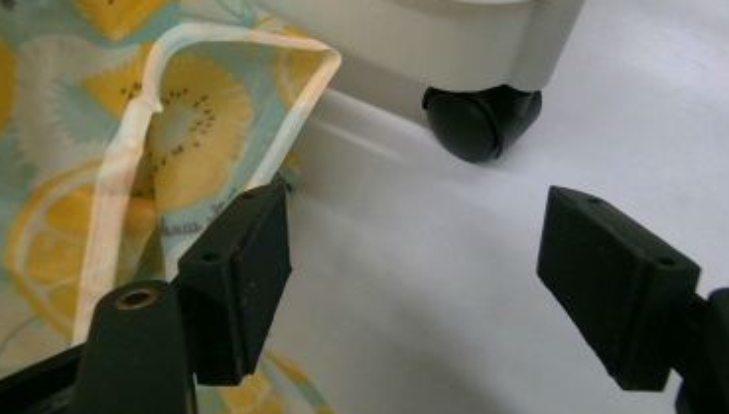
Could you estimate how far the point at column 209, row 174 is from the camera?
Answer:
~12.4 cm
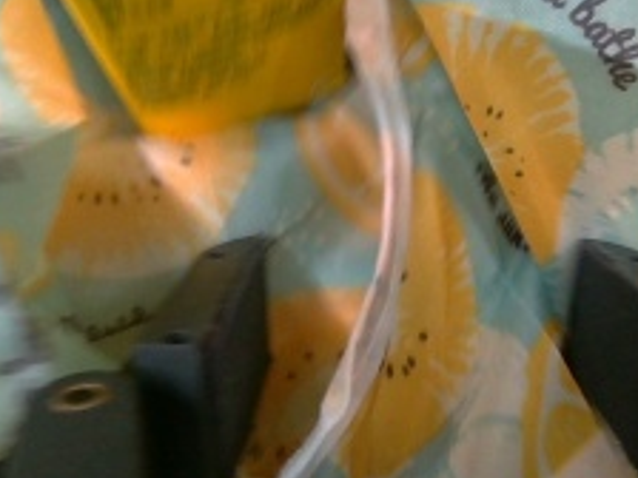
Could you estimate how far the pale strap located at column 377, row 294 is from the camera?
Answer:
~8.8 cm
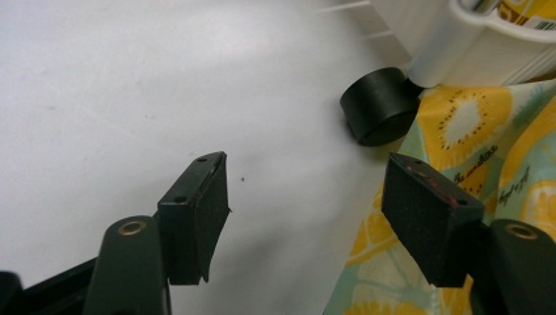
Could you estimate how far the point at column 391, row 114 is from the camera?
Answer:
~19.2 cm
